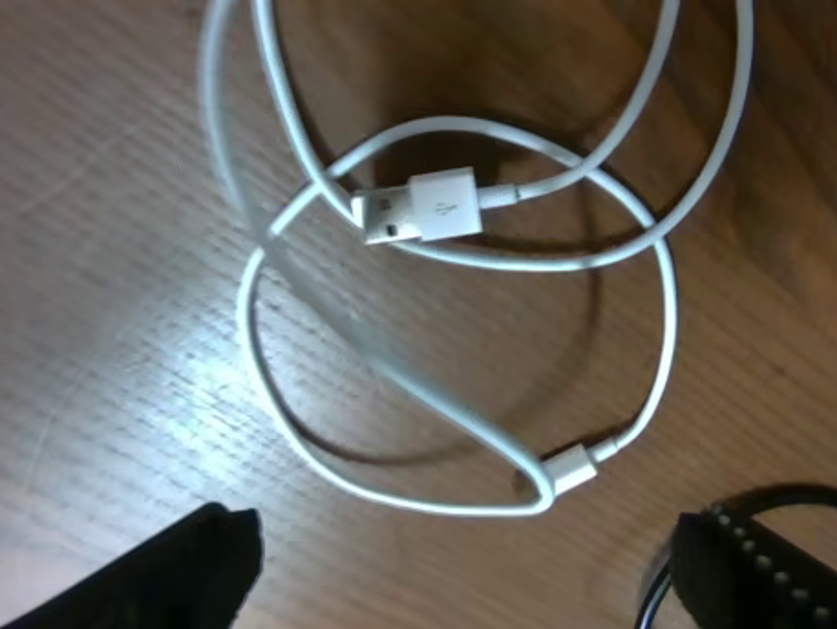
Question: How far is the plug @ (423, 211) from the end of the gripper fingers (cm)?
Answer: The fingertips are 6.7cm from the plug @ (423, 211).

